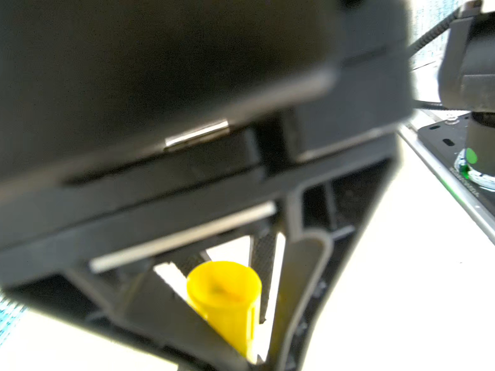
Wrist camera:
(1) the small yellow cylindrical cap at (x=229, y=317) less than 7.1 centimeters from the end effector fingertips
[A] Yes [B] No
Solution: [A] Yes
